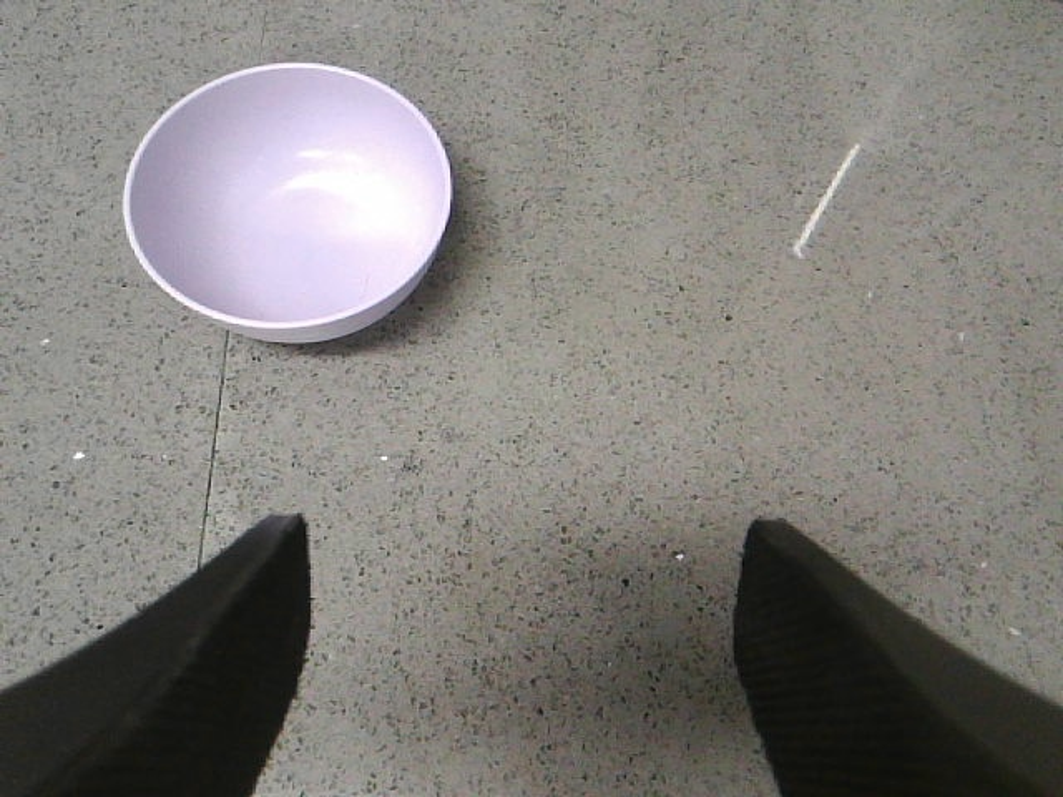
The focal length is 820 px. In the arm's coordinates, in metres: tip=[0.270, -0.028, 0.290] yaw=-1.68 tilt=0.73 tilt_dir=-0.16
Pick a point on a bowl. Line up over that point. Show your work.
Bowl: at (286, 206)
Going straight down, the gripper lands at: (491, 643)
Offset right in the image: about -0.103 m
Offset up in the image: about 0.197 m
Image right, in the arm's axes = (cos(yaw), sin(yaw)) = (cos(-1.68), sin(-1.68)) = (-0.109, -0.994)
Image up, in the arm's axes = (-sin(yaw), cos(yaw)) = (0.994, -0.109)
Move = offset right * image right + offset up * image up = -0.103 * (-0.109, -0.994) + 0.197 * (0.994, -0.109) = (0.207, 0.081) m
New position = tip + move = (0.270, -0.028) + (0.207, 0.081) = (0.477, 0.053) m
Length of the move = sqrt(0.207^2 + 0.081^2) = 0.222 m
Lined up before moving (within 0.02 m)? 0.222 >= 0.02, so no
